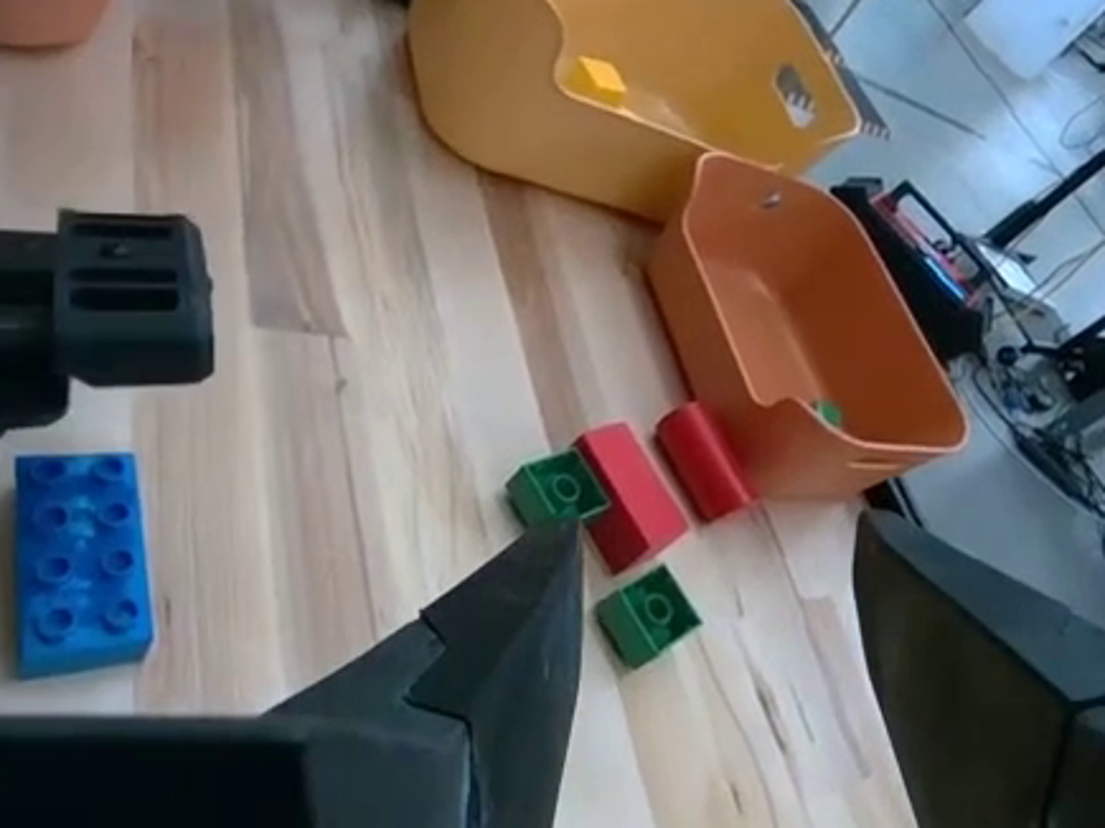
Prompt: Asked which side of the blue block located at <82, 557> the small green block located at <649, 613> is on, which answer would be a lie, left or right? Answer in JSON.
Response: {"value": "left"}

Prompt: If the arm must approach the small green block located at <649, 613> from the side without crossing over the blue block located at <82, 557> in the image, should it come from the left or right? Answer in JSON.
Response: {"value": "right"}

